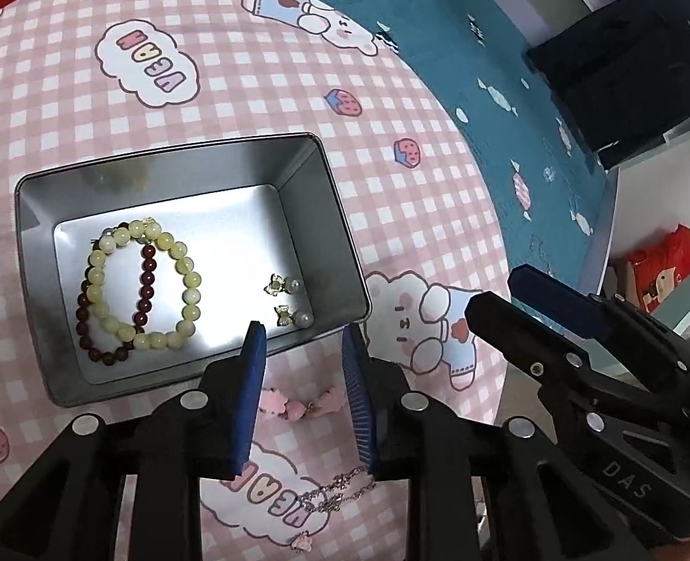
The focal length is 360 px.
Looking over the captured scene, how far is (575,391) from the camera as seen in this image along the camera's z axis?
95 millimetres

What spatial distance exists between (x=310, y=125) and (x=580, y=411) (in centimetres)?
23.8

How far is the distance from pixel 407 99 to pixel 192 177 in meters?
0.222

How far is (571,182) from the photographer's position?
103.3 cm

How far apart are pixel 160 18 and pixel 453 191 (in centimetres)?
28.6

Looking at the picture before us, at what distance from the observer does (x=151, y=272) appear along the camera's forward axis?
0.175 m

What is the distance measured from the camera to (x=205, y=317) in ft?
0.618

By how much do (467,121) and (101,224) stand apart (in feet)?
2.773

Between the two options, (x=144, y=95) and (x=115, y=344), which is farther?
(x=144, y=95)

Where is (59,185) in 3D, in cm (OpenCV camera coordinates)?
(-12.1, -3.8, 11.4)

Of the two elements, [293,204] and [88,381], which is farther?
[293,204]

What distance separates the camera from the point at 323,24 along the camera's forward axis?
26.7 cm

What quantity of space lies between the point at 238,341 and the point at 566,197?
1.146 meters

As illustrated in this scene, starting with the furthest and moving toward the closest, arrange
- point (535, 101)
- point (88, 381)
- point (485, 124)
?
point (535, 101), point (485, 124), point (88, 381)

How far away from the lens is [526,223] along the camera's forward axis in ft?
2.706

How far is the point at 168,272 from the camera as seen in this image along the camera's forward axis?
18.0 cm

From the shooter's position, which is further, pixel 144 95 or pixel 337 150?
pixel 337 150

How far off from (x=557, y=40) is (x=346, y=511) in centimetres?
150.0

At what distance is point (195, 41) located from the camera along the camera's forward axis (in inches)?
8.11

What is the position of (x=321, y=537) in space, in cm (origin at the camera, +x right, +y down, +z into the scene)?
(-1.0, 17.7, 20.1)

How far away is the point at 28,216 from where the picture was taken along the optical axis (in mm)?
106

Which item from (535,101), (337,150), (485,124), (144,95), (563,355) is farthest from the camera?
(535,101)

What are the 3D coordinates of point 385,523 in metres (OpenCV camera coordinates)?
(0.035, 0.183, 0.225)
